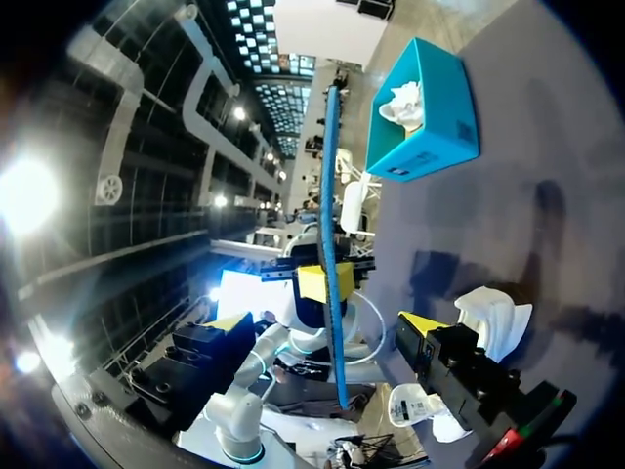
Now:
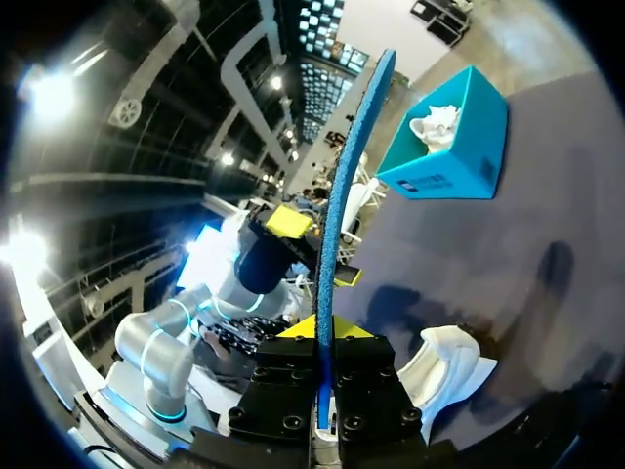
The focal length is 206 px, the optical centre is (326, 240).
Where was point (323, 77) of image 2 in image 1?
[281, 92]
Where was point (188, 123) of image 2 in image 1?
[172, 179]
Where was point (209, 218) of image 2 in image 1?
[223, 262]
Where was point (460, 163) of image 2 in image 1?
[438, 136]
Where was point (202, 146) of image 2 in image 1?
[192, 196]
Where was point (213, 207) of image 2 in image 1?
[223, 250]
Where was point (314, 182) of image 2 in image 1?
[310, 193]
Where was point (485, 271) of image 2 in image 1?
[495, 226]
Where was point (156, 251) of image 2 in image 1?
[183, 309]
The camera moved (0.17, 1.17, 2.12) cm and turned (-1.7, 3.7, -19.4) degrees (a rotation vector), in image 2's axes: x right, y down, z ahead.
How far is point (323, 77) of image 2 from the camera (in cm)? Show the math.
Same point in image 1: (281, 92)
Lens distortion: too large to triangulate
Estimated depth ≈ 554.0 cm
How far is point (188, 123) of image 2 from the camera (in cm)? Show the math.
Same point in image 1: (172, 179)
Lens distortion: too large to triangulate
Estimated depth ≈ 361.0 cm
